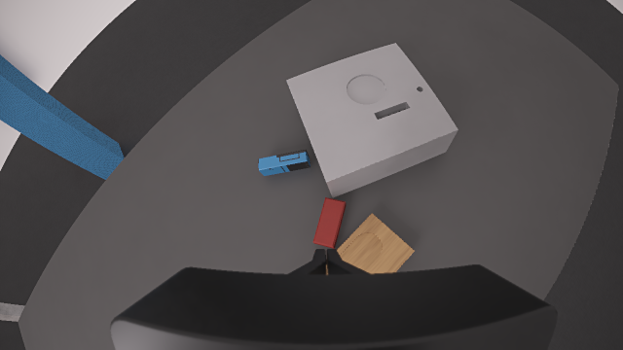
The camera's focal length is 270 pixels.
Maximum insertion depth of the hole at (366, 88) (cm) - 0.3 cm
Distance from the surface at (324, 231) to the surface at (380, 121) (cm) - 11.9 cm
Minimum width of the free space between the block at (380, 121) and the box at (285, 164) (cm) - 0.8 cm
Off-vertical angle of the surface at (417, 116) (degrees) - 90°
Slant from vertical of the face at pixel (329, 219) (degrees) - 90°
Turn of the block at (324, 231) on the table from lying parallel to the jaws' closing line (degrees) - 75°
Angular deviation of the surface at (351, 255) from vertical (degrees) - 90°
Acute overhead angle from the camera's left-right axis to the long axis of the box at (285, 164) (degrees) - 7°
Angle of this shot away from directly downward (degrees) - 24°
